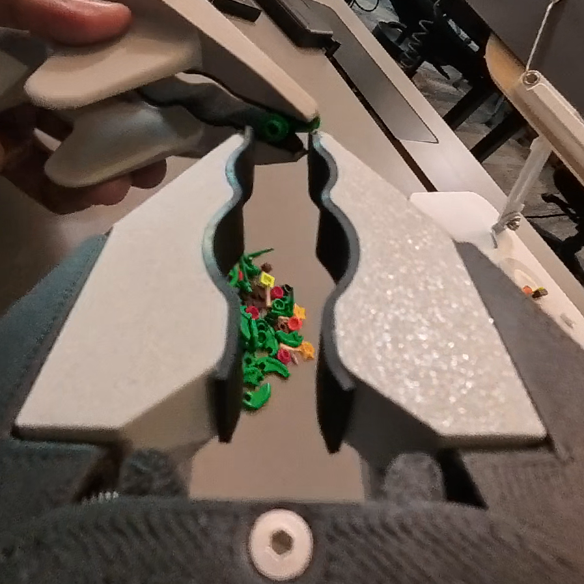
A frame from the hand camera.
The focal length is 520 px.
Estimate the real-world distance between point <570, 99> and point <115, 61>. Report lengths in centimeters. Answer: 33.8
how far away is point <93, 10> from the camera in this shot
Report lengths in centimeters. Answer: 13.6
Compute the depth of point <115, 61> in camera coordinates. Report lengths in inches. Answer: 5.5
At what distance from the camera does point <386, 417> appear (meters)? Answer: 0.073
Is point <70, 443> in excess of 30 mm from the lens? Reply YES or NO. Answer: YES.
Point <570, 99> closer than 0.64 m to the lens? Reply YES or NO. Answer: YES.
